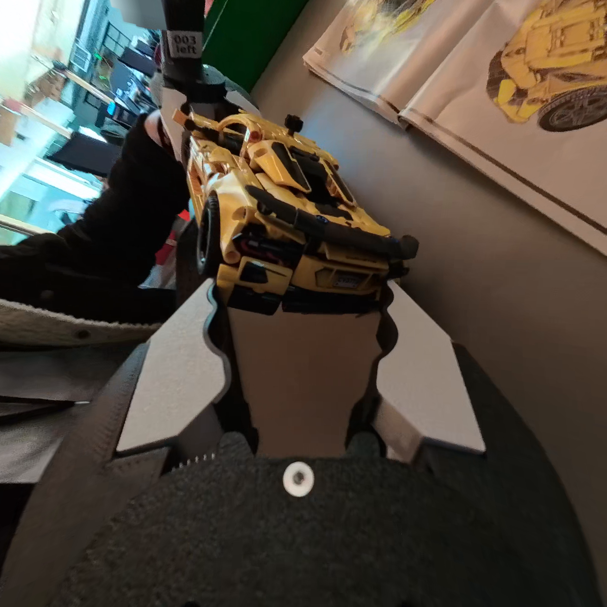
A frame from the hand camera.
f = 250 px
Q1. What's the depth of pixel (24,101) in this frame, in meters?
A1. ~4.742m

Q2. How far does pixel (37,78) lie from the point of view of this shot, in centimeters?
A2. ~472.1cm

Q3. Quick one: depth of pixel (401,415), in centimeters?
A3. ~6.5cm

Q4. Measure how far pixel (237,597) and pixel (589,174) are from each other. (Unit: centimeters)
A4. ~20.2cm

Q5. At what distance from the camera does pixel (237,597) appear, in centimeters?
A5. ~3.7cm

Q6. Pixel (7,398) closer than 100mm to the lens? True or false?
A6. false

